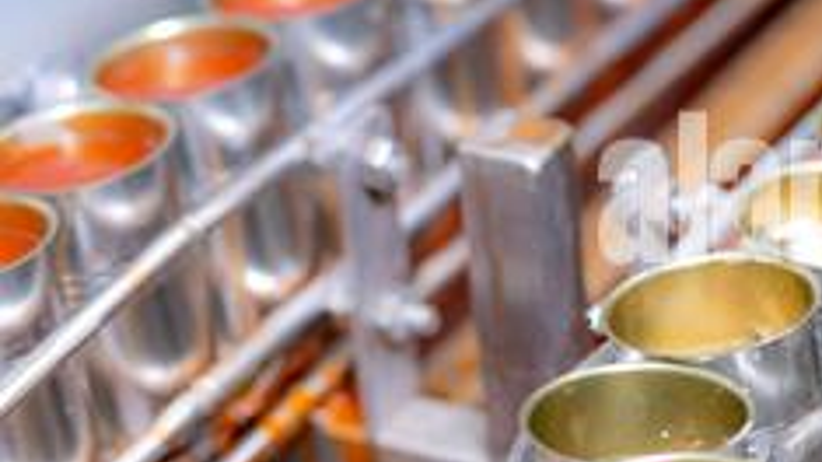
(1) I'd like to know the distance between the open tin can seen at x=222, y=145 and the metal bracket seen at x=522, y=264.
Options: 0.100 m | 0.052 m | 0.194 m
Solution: 0.100 m
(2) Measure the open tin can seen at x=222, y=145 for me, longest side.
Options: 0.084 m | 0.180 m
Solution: 0.084 m
